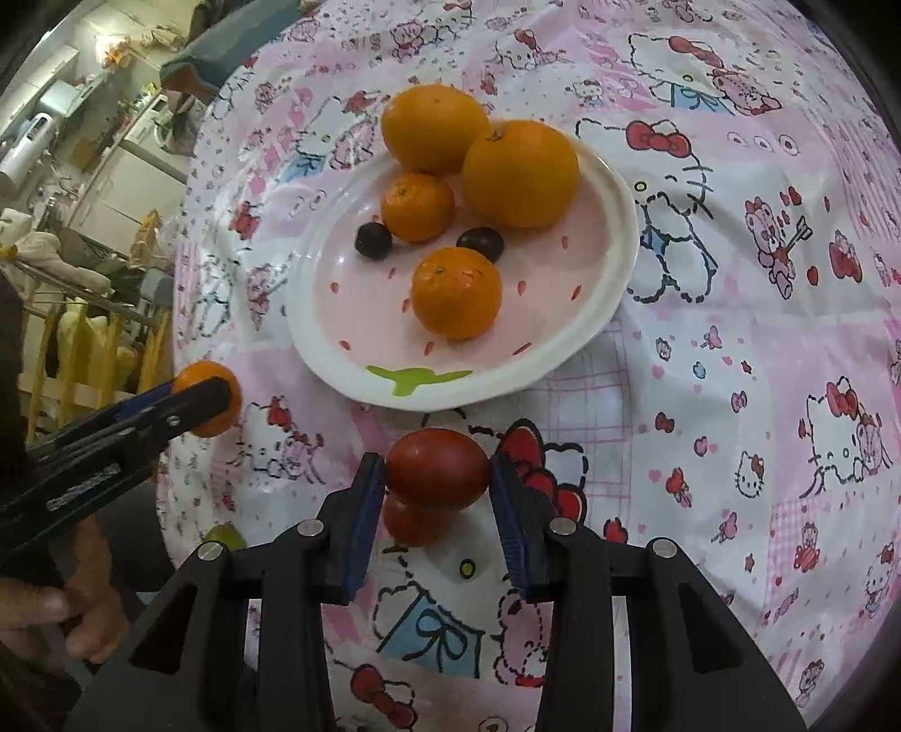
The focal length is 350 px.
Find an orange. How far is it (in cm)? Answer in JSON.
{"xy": [429, 125], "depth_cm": 15.3}
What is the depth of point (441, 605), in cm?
13.7
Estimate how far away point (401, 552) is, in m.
0.157
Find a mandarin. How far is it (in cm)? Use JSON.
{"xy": [455, 293], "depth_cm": 14.5}
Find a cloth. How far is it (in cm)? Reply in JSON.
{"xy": [727, 418], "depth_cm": 10.3}
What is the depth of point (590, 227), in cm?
15.3
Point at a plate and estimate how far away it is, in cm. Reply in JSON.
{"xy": [355, 326], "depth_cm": 19.3}
